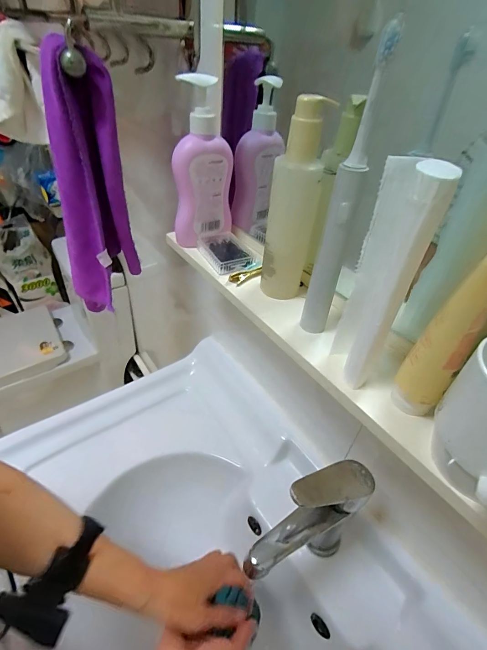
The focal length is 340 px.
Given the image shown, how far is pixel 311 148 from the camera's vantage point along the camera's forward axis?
0.33m

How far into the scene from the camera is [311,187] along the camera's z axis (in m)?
0.33

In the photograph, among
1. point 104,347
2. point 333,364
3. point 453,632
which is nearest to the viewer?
point 333,364

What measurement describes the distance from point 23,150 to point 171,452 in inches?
63.72

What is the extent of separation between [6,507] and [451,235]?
19.46 inches

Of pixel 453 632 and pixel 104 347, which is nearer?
pixel 453 632

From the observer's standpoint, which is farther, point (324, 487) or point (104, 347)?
point (104, 347)

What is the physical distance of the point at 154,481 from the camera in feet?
2.00

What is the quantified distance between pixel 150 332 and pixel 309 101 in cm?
131.5

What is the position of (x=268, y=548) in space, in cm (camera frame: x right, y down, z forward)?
(2.7, 24.3, 36.9)

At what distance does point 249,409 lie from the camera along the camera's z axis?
63.0 cm

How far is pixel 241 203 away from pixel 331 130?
198 millimetres

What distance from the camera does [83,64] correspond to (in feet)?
1.34

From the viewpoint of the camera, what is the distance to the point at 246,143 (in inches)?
18.54

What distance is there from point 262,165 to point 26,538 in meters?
0.50

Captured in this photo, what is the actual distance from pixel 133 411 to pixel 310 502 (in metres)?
0.43

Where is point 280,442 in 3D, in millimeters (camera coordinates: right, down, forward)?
(63, 201, 582)

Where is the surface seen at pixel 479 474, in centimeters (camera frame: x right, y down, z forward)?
(14.7, 9.3, 21.2)

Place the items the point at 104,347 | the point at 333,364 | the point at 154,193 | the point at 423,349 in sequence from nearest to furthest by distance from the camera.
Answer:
the point at 423,349 → the point at 333,364 → the point at 154,193 → the point at 104,347

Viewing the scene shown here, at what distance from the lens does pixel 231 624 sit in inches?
14.80

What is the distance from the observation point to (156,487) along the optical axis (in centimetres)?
61.0

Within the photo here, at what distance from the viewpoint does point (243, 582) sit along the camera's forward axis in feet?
1.34
